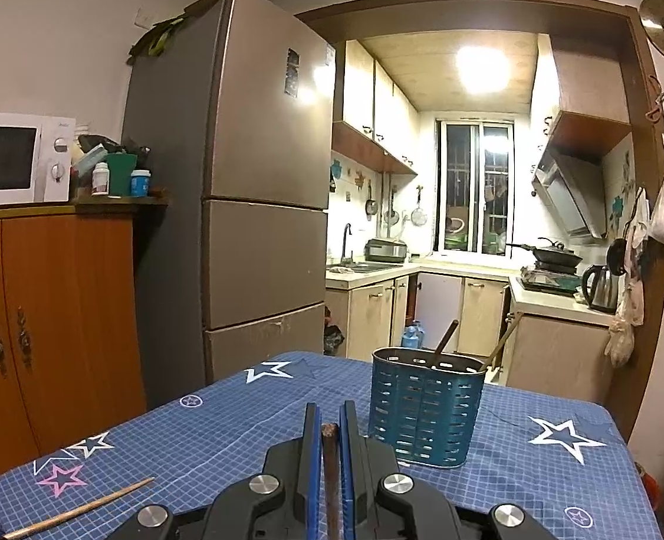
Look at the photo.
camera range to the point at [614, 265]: 110 cm
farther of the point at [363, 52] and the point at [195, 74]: The point at [363, 52]
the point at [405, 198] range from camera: 348 cm
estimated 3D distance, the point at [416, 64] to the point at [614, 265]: 199 cm
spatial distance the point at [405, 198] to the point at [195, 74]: 279 cm
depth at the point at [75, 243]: 78 cm
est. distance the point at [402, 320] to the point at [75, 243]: 229 cm
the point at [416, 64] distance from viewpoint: 234 cm
